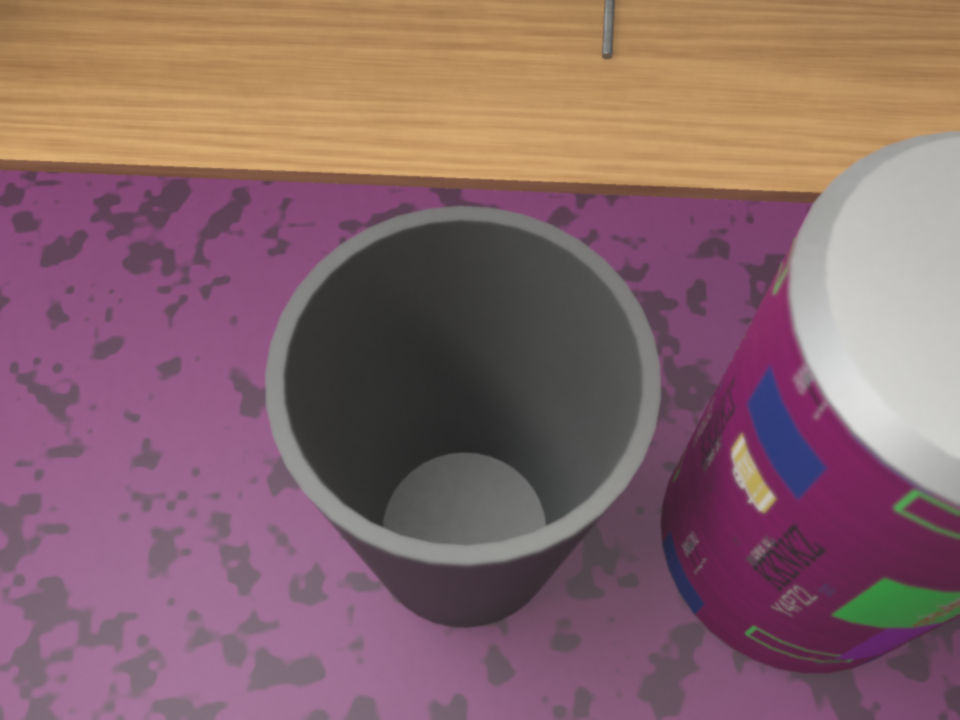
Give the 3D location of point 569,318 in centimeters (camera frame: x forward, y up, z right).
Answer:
(19.7, 0.8, 1.7)

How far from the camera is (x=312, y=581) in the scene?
9.92 inches

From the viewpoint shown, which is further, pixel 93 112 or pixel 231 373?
pixel 93 112

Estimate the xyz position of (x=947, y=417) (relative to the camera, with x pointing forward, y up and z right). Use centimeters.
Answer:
(14.0, -0.8, 6.3)

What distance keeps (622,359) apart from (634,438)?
0.021 metres

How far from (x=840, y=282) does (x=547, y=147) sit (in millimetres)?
166

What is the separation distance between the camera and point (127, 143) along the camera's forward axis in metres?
0.303

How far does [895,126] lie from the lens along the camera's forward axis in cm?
30.9

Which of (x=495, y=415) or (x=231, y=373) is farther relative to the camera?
(x=231, y=373)

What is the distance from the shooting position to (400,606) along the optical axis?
0.819 feet

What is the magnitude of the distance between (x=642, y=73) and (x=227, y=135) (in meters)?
0.126

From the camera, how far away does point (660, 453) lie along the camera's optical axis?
0.268 meters

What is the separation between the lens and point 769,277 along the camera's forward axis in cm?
29.1

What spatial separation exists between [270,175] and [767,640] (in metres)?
0.185

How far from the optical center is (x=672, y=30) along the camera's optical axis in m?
0.324

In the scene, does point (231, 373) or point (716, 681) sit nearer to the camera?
point (716, 681)

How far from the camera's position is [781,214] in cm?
30.1

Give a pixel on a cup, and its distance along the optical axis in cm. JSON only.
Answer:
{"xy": [463, 402], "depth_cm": 24.1}
